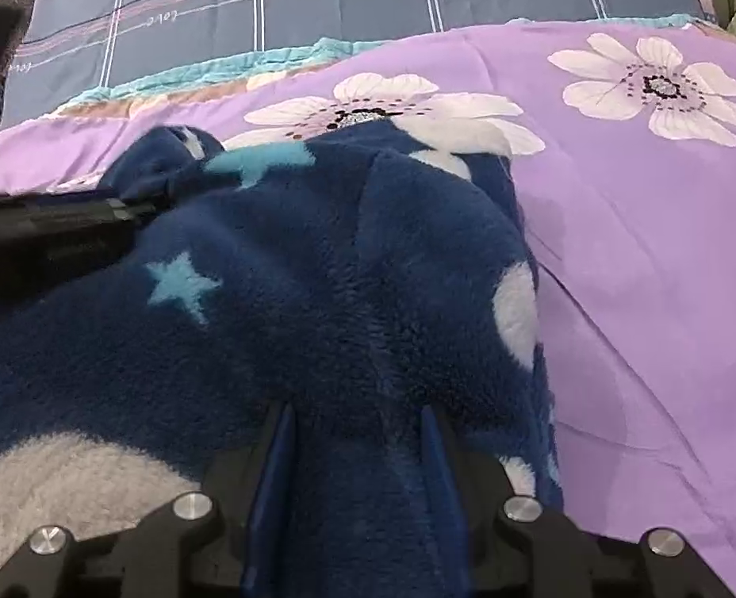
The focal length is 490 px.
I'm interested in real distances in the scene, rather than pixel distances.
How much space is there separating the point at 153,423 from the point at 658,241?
0.21 meters

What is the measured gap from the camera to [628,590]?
6.3 centimetres

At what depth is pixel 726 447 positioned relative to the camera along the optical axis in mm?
114

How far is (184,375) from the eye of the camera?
0.373 ft

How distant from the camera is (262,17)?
758mm

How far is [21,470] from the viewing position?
0.307 ft

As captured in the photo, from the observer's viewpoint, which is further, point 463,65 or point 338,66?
point 338,66

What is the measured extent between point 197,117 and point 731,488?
0.70 meters

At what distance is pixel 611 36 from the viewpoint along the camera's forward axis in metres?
0.49

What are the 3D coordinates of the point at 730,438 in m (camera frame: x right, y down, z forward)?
(0.111, 0.043, 0.115)

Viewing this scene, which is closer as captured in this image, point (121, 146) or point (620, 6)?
point (121, 146)

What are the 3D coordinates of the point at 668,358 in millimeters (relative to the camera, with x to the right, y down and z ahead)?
(101, 20, 142)

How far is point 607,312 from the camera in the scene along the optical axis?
164 mm

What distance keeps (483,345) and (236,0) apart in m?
0.89

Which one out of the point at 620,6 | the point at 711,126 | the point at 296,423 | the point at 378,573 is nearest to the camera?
the point at 378,573

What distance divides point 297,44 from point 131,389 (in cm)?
79.6

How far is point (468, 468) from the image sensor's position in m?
0.09

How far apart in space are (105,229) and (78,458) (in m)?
0.09

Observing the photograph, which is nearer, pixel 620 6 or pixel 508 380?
pixel 508 380

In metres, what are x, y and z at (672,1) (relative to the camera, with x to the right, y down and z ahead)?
(0.580, -0.559, 0.667)

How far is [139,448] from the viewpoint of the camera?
10.1 cm

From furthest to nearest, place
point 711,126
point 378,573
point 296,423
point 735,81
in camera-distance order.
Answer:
point 735,81 → point 711,126 → point 296,423 → point 378,573

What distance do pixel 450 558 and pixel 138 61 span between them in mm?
956
